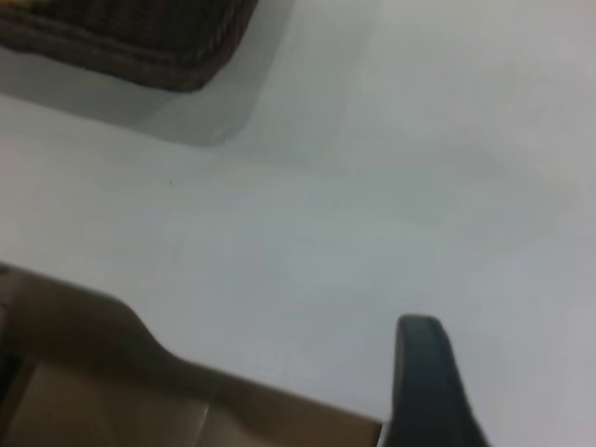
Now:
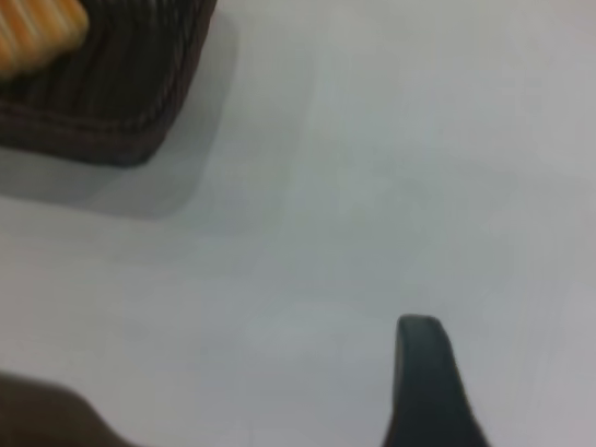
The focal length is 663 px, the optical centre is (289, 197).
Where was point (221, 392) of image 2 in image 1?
[260, 321]
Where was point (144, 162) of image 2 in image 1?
[200, 88]
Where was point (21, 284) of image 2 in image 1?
[77, 202]
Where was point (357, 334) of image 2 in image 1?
[395, 278]
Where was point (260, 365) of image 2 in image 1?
[299, 299]
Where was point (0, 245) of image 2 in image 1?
[58, 162]
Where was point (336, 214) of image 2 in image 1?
[386, 157]
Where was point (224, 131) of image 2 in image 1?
[280, 63]
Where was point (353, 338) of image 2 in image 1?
[392, 281]
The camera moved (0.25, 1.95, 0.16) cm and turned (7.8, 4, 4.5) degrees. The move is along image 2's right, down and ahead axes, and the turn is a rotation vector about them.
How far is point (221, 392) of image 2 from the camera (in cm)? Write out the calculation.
Match in image 1: (260, 321)
Lens distortion: small
Corrected for the turn = (260, 321) rotated by (-7.8, -4, -4.5) degrees = (225, 422)
Disparity in y = 422 − 392 = 30 px
Pixels from centre = 422 − 197 = 225 px
Depth = (focal length × move down − pixels from centre × move ahead) ÷ disparity = (663 × 1.95 − 225 × 0.16) ÷ 30 = (1292.85 − 36) ÷ 30 = 1256.85 ÷ 30 = 41.9 cm
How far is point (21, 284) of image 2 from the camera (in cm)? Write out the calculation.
Match in image 1: (77, 202)
Lens distortion: small
Corrected for the turn = (77, 202) rotated by (-7.8, -4, -4.5) degrees = (26, 313)
Disparity in y = 313 − 284 = 29 px
Pixels from centre = 313 − 197 = 116 px
Depth = (focal length × move down − pixels from centre × move ahead) ÷ disparity = (663 × 1.95 − 116 × 0.16) ÷ 29 = (1292.85 − 18.56) ÷ 29 = 1274.29 ÷ 29 = 43.9 cm
